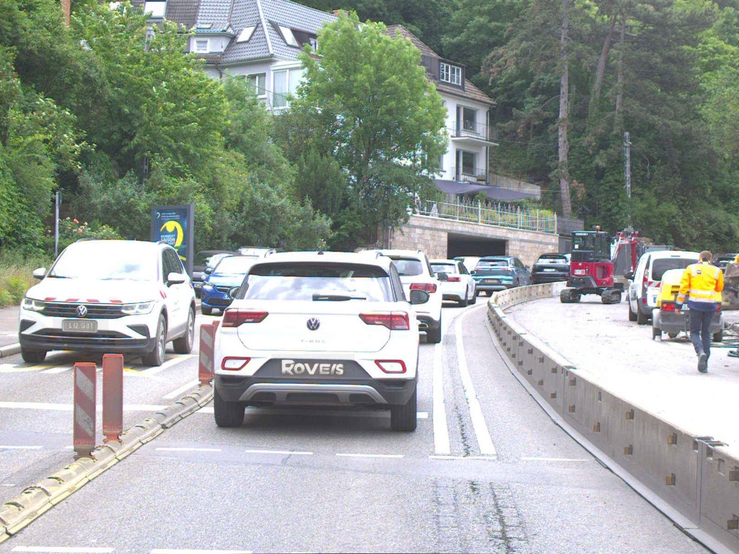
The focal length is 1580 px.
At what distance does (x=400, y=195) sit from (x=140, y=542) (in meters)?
66.1

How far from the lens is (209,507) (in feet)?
31.5

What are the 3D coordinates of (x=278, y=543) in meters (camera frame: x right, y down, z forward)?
(-0.49, 1.42, 8.52)

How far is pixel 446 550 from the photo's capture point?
8404mm

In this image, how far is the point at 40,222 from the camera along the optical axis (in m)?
41.2

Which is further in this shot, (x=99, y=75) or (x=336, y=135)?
(x=336, y=135)

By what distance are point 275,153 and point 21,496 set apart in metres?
55.6

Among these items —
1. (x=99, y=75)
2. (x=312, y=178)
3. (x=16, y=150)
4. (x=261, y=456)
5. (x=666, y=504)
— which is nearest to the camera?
(x=666, y=504)

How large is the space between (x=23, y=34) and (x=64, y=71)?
180 centimetres

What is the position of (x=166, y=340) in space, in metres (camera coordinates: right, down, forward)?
(-2.65, 0.83, 20.60)

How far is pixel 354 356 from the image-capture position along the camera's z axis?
12.7 metres

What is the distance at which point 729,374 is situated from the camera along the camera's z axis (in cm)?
2233

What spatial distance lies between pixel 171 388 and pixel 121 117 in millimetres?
33346

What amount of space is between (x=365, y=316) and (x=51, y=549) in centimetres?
504

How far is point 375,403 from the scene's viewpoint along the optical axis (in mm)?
12718

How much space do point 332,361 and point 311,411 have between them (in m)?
0.51

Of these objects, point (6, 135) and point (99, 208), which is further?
point (99, 208)

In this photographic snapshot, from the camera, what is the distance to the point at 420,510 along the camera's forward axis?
31.6 feet

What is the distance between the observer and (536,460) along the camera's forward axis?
12.2 meters

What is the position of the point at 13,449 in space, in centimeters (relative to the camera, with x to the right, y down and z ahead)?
(-275, 132, 1219)

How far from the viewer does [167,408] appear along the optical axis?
611 inches

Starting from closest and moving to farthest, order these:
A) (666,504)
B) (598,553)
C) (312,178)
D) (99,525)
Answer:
(598,553), (99,525), (666,504), (312,178)

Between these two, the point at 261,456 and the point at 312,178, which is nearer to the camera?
the point at 261,456
